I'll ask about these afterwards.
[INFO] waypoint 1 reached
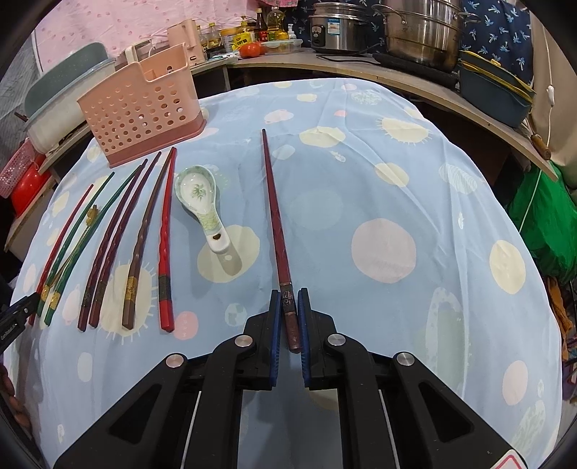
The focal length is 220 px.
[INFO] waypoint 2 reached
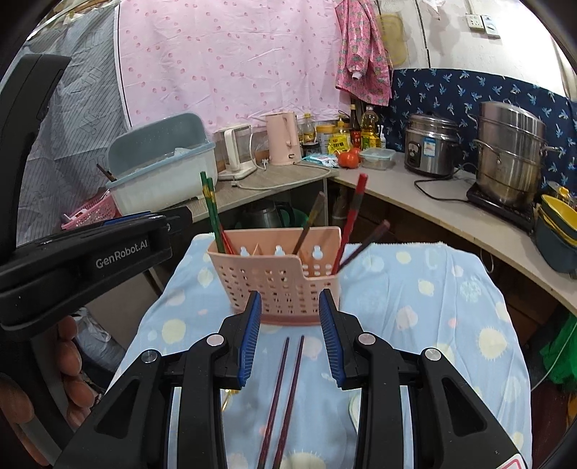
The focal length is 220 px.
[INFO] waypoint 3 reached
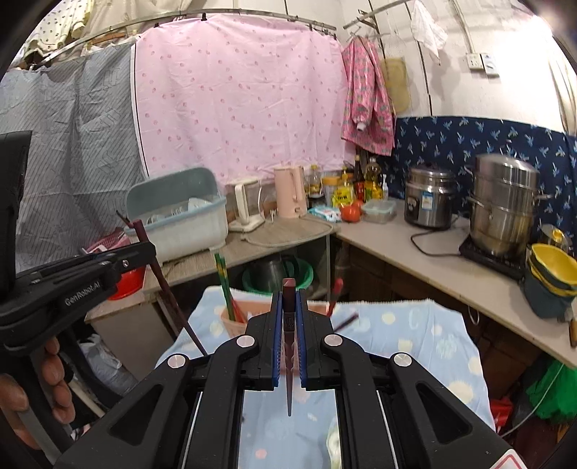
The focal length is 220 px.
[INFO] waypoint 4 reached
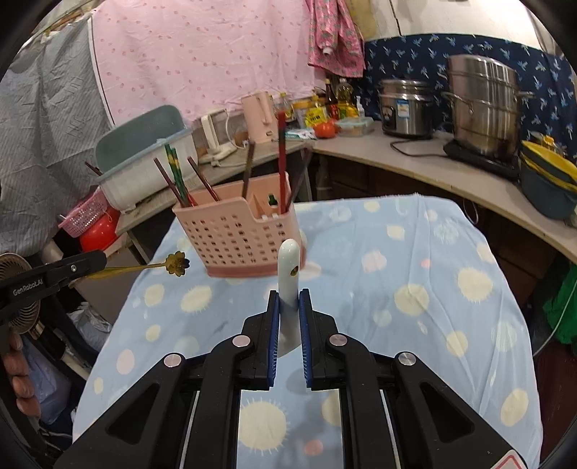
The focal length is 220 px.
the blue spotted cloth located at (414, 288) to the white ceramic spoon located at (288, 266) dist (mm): 249
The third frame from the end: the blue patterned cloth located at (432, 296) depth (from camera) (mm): 338
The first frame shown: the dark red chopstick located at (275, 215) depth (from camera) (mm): 163
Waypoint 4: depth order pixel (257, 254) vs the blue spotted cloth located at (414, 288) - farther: pixel (257, 254)
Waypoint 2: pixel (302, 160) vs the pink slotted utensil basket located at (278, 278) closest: pink slotted utensil basket located at (278, 278)
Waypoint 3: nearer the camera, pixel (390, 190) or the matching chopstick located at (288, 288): matching chopstick located at (288, 288)
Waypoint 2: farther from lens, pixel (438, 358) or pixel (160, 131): pixel (160, 131)
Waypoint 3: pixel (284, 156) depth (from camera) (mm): 1119
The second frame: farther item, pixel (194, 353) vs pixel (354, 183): pixel (354, 183)
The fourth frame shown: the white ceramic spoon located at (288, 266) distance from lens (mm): 108
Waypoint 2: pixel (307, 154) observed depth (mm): 1059
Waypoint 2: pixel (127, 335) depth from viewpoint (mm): 701
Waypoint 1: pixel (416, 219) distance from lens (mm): 149
